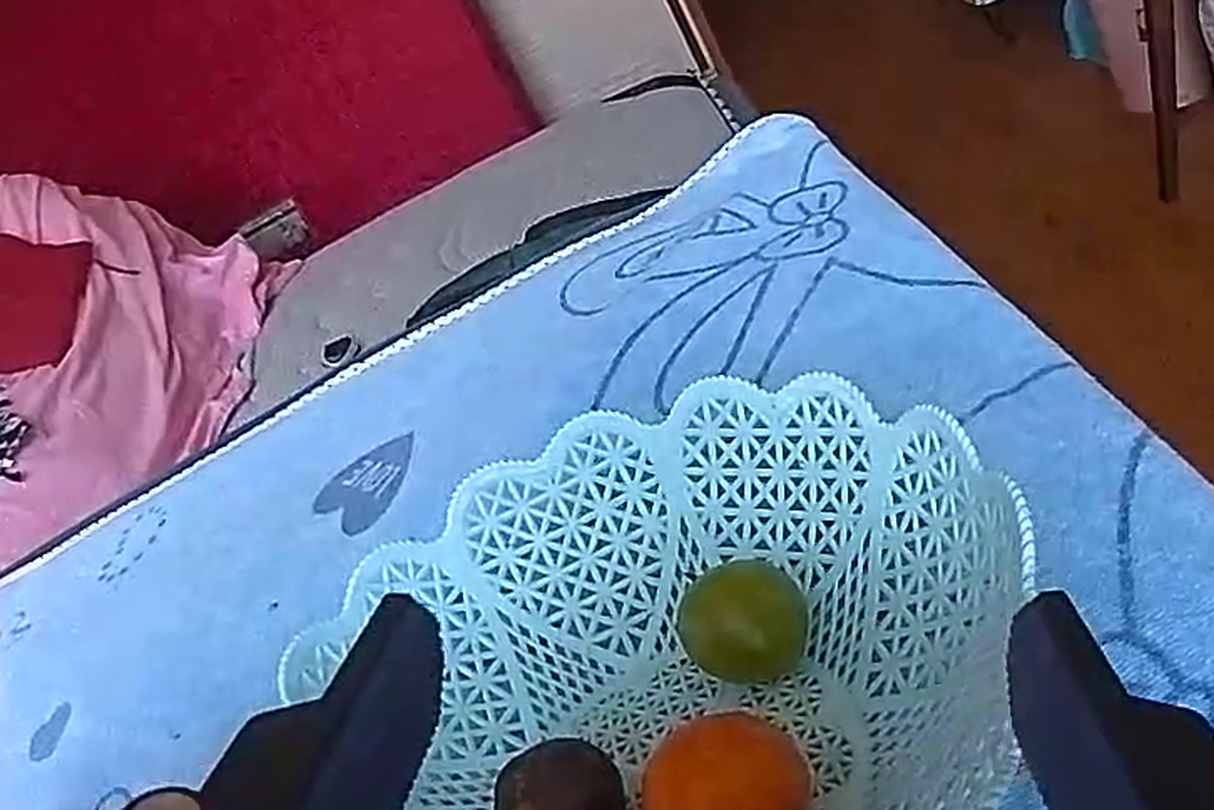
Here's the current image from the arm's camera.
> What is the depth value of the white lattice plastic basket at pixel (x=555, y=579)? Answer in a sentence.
The range from the camera to the white lattice plastic basket at pixel (x=555, y=579) is 32.0cm.
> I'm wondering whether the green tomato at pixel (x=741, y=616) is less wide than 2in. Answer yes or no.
Yes.
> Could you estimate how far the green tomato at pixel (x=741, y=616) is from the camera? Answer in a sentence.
The green tomato at pixel (x=741, y=616) has a depth from the camera of 26.6cm.
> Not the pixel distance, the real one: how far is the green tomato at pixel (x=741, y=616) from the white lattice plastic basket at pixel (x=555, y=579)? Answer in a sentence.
The green tomato at pixel (x=741, y=616) and the white lattice plastic basket at pixel (x=555, y=579) sit about 8.0cm from each other.
